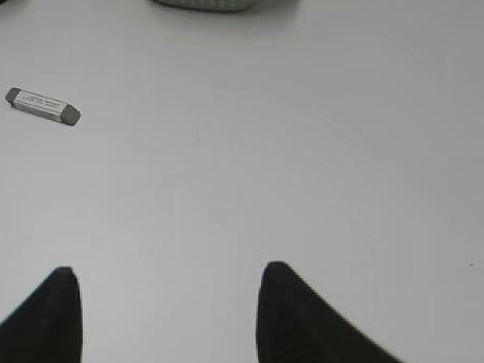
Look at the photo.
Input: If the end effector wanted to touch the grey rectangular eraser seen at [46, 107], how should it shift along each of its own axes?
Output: left: 4.0 inches / down: 1.7 inches / forward: 13.5 inches
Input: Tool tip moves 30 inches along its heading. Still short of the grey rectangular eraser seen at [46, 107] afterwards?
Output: no
